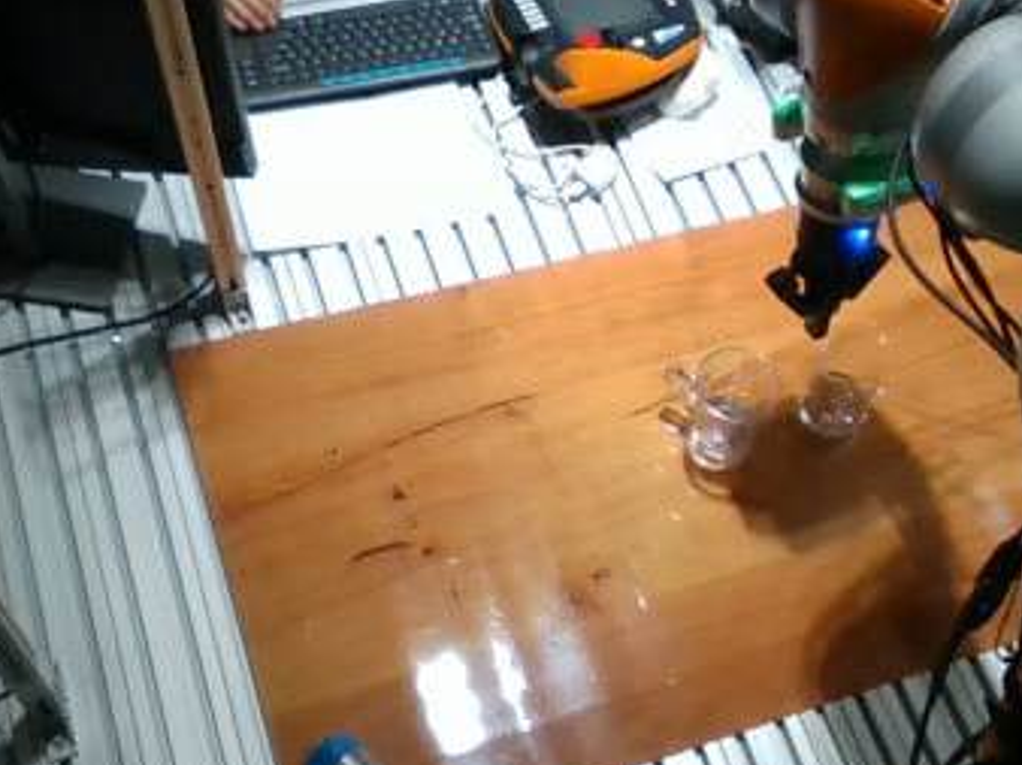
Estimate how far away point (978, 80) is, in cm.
90.2
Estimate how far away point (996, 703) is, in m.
0.99
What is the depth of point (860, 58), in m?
1.05
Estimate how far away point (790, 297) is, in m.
1.27
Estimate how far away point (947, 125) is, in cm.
91.8
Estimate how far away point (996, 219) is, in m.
0.90
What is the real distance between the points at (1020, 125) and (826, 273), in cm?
39.1
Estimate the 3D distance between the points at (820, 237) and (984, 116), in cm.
33.5
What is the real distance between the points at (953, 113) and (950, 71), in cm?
3.1
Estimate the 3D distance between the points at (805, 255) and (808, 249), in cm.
0.9
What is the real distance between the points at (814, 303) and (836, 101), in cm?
24.5
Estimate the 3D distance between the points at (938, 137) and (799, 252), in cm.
33.1
